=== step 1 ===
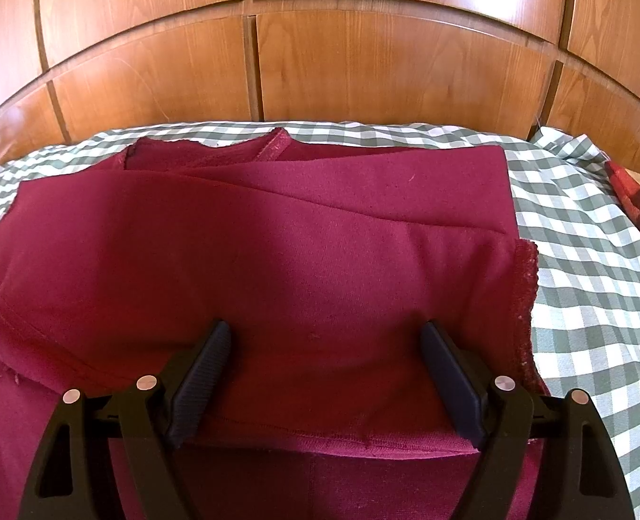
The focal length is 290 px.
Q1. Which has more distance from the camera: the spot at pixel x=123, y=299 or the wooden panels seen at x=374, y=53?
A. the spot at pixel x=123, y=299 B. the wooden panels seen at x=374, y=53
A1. B.

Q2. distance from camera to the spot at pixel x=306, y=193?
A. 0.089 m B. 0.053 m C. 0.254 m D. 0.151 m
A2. D.

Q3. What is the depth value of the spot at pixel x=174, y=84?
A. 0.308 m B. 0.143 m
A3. A.

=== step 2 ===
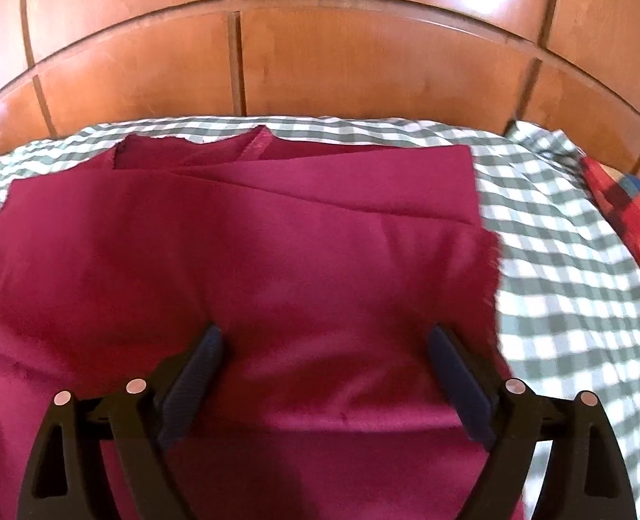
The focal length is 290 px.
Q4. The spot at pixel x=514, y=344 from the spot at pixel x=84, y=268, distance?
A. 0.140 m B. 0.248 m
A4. B.

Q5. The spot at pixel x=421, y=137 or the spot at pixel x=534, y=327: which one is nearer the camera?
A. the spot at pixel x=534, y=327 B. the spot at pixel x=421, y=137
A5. A.

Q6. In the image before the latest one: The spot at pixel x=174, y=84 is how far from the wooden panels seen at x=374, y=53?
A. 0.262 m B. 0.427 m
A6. A.

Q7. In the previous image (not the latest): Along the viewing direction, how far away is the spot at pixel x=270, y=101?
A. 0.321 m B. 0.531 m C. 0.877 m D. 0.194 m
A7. A.

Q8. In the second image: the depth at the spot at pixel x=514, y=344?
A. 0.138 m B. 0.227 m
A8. A.

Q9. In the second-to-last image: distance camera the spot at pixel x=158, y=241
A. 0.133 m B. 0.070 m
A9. A.

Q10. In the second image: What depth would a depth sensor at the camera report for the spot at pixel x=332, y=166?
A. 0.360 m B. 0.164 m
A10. B.

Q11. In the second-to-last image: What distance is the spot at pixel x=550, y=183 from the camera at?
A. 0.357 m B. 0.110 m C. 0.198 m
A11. C.

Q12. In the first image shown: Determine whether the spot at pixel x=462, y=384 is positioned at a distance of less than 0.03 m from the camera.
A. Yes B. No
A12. B.

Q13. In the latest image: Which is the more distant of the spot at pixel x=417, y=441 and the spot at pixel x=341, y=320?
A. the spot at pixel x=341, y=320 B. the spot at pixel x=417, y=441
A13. A.

